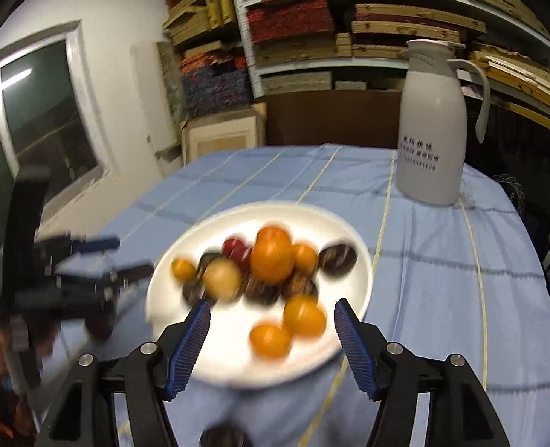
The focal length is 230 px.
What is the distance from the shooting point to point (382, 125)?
99.0 cm

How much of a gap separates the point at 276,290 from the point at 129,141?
144.5 centimetres

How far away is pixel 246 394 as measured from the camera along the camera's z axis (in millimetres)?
163

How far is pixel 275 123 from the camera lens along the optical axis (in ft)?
4.005

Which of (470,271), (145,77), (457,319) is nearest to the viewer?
(457,319)

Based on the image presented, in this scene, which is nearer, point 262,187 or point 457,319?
point 457,319

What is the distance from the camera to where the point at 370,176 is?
0.463 meters

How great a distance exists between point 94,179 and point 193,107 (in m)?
0.846

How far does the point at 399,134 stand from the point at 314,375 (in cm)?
41.0

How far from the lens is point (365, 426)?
120mm

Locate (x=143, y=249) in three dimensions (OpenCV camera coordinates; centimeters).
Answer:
(-24.3, 4.4, 37.7)

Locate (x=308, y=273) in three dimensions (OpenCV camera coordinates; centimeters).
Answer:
(3.6, 5.3, 24.2)

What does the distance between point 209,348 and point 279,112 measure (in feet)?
4.045

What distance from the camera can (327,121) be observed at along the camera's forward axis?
110.4 cm

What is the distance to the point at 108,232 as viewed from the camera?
1.496 feet

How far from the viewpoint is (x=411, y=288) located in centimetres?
22.6

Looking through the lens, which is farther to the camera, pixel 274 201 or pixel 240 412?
pixel 274 201
